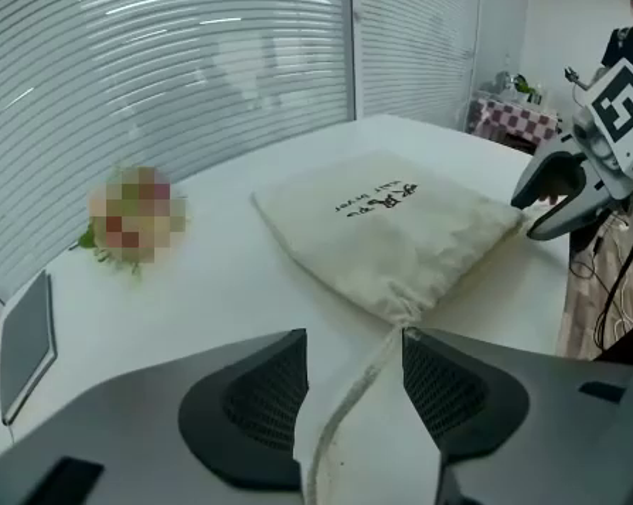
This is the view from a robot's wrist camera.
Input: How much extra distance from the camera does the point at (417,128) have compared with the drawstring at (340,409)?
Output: 37.0 centimetres
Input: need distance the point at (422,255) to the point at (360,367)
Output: 12.1 centimetres
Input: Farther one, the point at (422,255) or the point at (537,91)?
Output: The point at (537,91)
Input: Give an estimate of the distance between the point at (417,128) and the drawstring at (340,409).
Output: 64.8 centimetres
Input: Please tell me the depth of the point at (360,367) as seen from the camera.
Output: 14.3 centimetres
